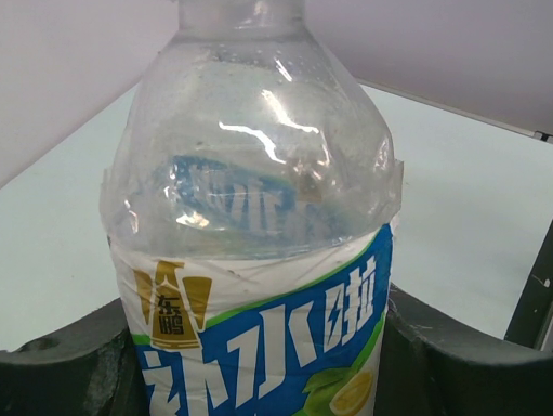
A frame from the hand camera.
the blue-white label at pixel 262,363 depth estimate ... 0.079 m
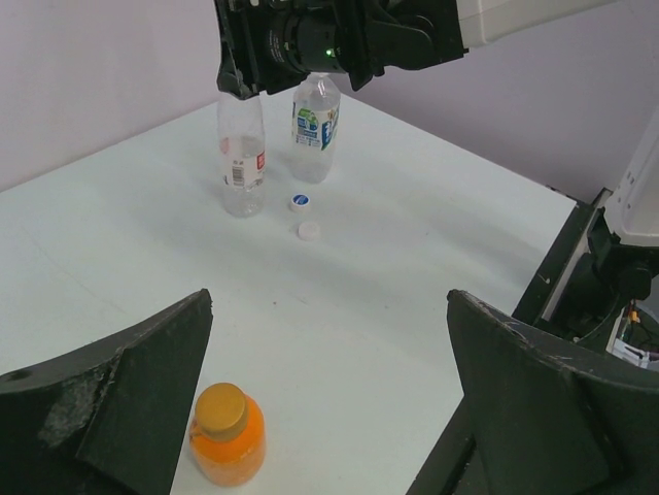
the desk at pixel 432,258 depth estimate ... 0.602 m
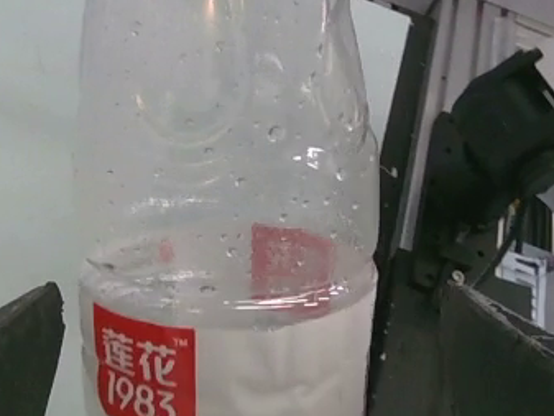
pixel 79,198 depth estimate ... 0.487 m
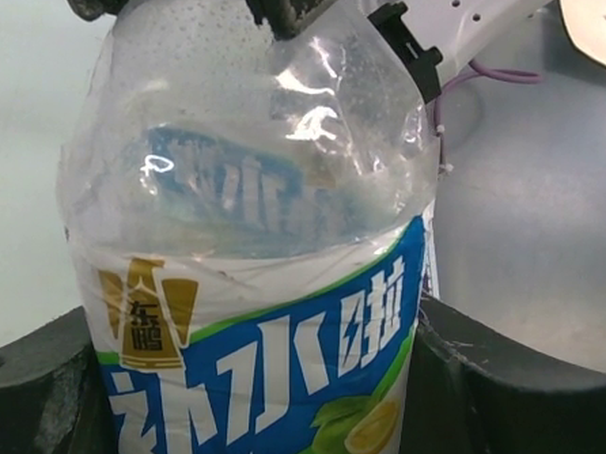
pixel 173,340 depth estimate ... 0.078 m
